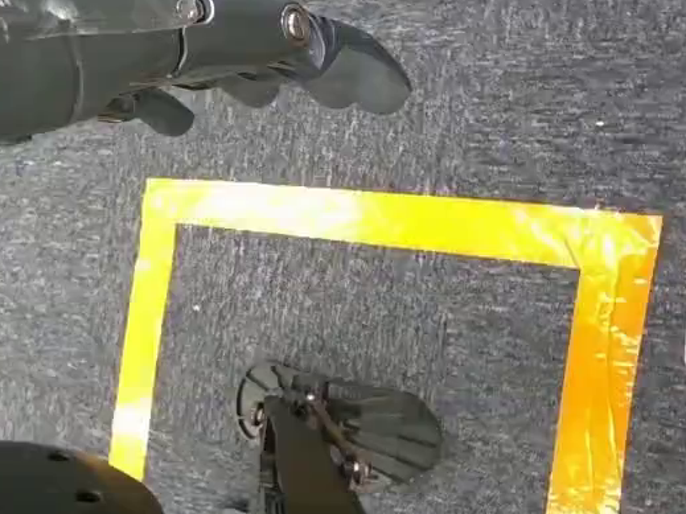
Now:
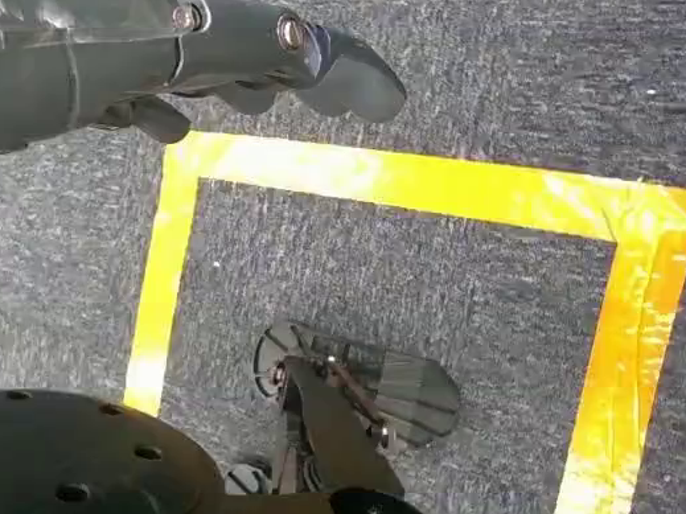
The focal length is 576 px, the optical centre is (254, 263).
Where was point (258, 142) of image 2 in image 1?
[232, 186]
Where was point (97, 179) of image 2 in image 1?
[78, 229]
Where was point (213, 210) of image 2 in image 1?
[191, 255]
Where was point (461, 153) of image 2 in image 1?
[426, 189]
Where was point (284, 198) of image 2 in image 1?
[260, 240]
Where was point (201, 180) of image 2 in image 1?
[179, 226]
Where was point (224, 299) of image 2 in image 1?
[205, 342]
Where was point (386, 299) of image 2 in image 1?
[363, 335]
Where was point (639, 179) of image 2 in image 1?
[595, 206]
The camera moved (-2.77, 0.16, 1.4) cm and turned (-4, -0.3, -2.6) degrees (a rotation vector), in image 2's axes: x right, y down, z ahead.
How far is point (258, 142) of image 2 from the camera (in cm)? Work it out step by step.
In image 1: (232, 186)
Lens distortion: small
Corrected for the turn = (232, 186) rotated by (4, 0.3, 2.6) degrees = (239, 144)
Shift in x = 239 - 258 = -19 px
Pixels from centre = 239 - 254 = -15 px
Depth = (focal length · move right - pixels from centre · move ahead) / shift = (576 · (-2.77) - (-15) · 1.4) / (-19) = (-1595.52 - (-21)) / (-19) = -1574.52 / (-19) = 82.9 cm
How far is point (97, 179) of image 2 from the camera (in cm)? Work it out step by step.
In image 1: (78, 229)
Lens distortion: small
Corrected for the turn = (78, 229) rotated by (4, 0.3, 2.6) degrees = (83, 181)
Shift in x = 83 - 97 = -14 px
Pixels from centre = 83 - 254 = -171 px
Depth = (focal length · move right - pixels from centre · move ahead) / shift = (576 · (-2.77) - (-171) · 1.4) / (-14) = (-1595.52 - (-239.4)) / (-14) = -1356.12 / (-14) = 96.9 cm
